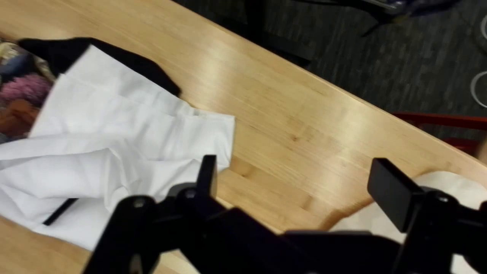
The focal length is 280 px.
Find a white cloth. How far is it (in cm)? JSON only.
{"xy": [119, 143], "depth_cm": 41.9}
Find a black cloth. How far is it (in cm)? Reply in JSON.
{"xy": [59, 51], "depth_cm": 44.2}
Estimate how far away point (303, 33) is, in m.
1.342
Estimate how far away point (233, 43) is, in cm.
46.1
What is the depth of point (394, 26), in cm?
131.7
